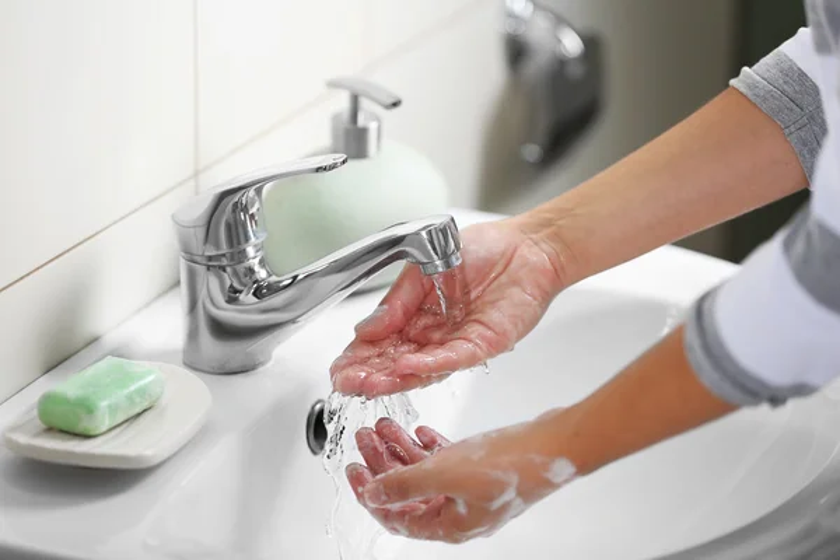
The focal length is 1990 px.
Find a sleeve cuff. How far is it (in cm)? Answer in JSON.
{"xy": [787, 102], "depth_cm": 118.7}
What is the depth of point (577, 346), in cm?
137.4
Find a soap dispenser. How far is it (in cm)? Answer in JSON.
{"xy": [350, 189], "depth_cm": 128.6}
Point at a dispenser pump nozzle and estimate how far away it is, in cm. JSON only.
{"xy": [357, 119], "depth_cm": 131.0}
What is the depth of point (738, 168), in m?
1.19
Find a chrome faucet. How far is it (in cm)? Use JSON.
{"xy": [270, 300], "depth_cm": 118.2}
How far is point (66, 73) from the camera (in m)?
1.15
